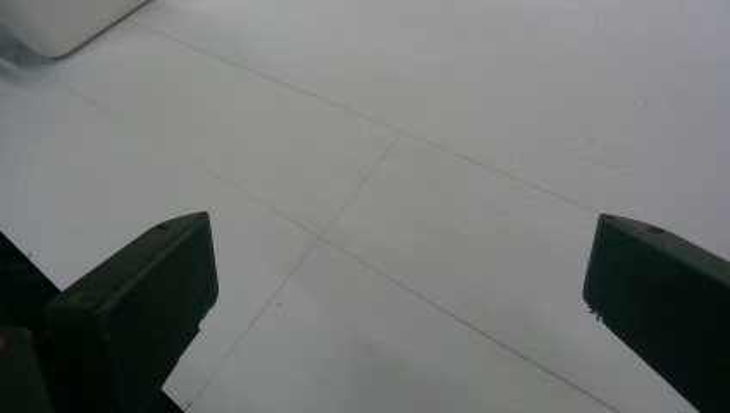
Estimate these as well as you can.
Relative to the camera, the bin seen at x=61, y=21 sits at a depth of 33 cm.
